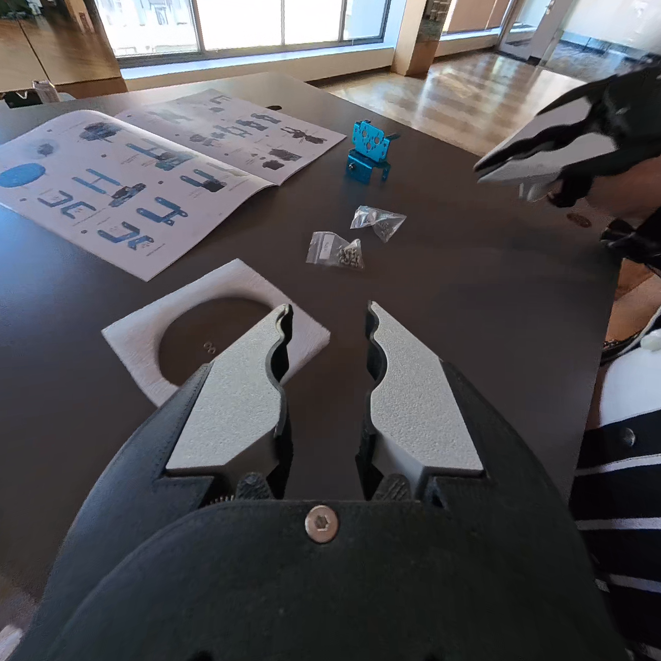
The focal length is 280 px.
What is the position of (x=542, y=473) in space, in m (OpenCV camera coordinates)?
(0.047, 0.032, 0.061)

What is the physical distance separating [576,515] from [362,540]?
0.800 feet

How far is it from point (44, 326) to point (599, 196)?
53.0cm

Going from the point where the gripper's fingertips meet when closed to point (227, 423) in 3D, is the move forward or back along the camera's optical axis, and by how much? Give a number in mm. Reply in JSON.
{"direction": "back", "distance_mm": 79}

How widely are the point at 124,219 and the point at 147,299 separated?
114mm

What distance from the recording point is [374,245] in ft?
1.009

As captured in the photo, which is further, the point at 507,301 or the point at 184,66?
the point at 184,66

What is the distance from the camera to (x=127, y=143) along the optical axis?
0.340m

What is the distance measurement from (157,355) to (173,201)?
19.2 cm

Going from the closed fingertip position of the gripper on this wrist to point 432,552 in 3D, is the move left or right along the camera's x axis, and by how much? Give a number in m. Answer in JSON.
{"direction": "right", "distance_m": 0.018}

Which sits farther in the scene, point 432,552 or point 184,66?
point 184,66

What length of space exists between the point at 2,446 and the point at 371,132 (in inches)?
17.47

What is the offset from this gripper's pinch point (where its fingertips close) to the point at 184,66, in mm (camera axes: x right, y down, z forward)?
(-1473, -2640, 2637)

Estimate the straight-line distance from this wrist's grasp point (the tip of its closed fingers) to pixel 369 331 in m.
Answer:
0.034

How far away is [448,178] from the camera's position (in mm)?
428

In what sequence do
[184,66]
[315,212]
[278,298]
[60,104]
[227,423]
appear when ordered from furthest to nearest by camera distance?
[184,66] → [60,104] → [315,212] → [278,298] → [227,423]

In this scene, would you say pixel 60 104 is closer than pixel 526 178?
No

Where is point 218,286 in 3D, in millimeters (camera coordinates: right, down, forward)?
(-94, -37, 231)

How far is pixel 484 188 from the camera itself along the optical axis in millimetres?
422

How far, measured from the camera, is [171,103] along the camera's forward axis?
46.1 cm

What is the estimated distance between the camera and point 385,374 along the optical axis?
89mm

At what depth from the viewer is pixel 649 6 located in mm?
4757

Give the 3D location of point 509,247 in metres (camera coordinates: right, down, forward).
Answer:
(0.218, -0.101, 0.338)

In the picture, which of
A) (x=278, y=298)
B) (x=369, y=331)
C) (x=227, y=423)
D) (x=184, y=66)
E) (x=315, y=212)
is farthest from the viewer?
(x=184, y=66)

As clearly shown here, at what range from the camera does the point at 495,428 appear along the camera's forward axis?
7.1cm

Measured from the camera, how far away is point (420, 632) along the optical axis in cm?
3.9

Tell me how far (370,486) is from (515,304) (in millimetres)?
232
